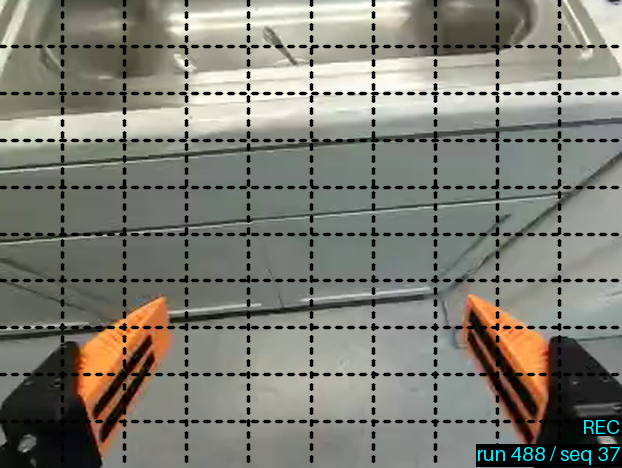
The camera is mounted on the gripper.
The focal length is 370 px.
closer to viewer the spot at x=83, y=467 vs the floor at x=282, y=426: the spot at x=83, y=467
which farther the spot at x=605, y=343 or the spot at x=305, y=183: the spot at x=605, y=343
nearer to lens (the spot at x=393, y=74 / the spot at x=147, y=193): the spot at x=393, y=74
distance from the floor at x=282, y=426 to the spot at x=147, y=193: 81.8 centimetres
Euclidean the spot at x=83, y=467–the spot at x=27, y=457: 2.4 centimetres
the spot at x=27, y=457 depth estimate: 10.1 centimetres
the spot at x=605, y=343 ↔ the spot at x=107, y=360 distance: 136.3 centimetres
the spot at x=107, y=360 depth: 13.4 centimetres
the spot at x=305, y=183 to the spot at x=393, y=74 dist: 15.2 centimetres
